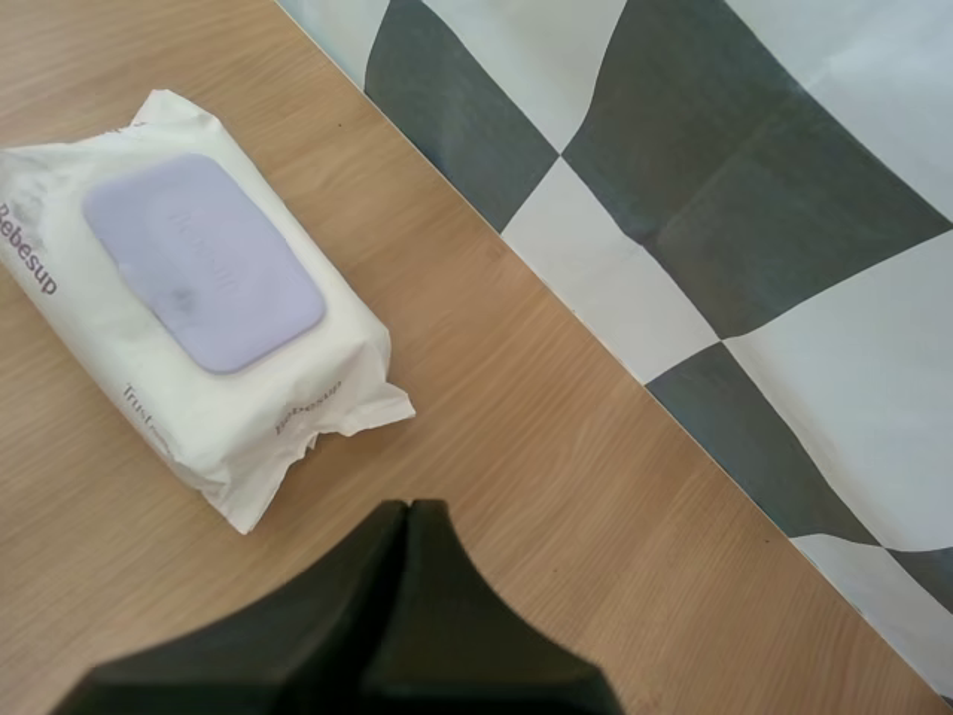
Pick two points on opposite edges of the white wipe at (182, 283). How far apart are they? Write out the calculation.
True size ≈ 18.6 cm
Endpoints: (71, 145), (312, 444)
Size in pixels = √((312 - 71)² + (444 - 145)²) = 384 px
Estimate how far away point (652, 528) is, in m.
0.390
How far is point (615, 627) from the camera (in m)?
0.356
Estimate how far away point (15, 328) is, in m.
0.302
